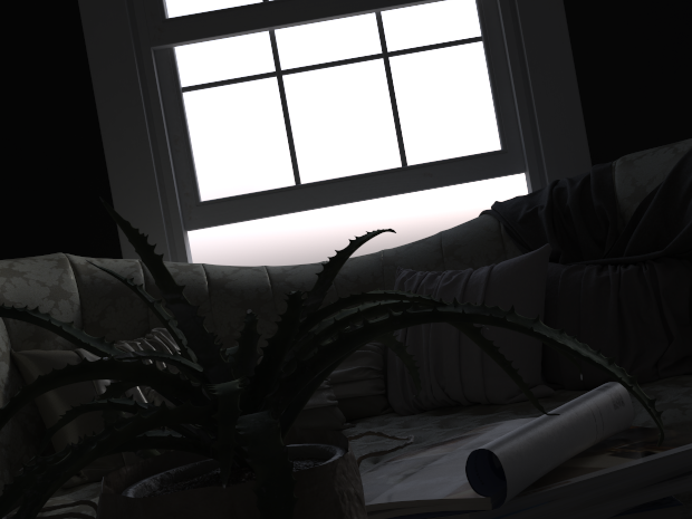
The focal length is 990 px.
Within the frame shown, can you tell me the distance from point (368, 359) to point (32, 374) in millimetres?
997

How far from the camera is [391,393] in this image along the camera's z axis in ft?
9.99

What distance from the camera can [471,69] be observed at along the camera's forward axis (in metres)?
3.92

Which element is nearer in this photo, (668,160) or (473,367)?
(473,367)

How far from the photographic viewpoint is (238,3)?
3896mm

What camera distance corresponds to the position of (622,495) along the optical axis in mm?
988

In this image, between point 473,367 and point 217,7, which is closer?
point 473,367

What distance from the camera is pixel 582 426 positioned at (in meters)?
1.00

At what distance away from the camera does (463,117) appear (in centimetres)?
392

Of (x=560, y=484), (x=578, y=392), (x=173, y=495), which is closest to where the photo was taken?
(x=173, y=495)

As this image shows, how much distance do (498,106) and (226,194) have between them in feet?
3.71

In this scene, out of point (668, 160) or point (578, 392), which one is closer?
point (578, 392)

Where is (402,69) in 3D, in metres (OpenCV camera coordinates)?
(0.22, -0.75, 3.93)

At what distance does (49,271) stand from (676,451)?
8.33 ft

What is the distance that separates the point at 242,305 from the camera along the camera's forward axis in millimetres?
3270

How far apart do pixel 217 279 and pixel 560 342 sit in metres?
2.76

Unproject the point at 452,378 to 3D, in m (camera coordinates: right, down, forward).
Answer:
(0.31, 0.35, 2.85)

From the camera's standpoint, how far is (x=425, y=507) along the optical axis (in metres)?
0.91

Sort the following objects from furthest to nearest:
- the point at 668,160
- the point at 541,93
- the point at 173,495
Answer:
the point at 541,93
the point at 668,160
the point at 173,495

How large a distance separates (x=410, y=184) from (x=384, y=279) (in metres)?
0.71

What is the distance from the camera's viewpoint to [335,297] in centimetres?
328

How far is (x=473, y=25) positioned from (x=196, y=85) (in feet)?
3.68

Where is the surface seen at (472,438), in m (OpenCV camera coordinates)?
(0.15, 0.21, 1.15)
